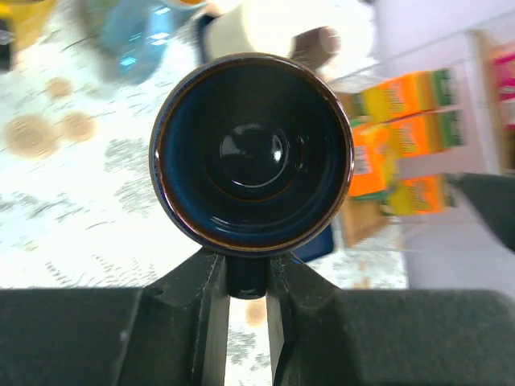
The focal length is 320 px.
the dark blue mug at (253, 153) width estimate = 6.2 cm
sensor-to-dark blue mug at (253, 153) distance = 11.4 cm
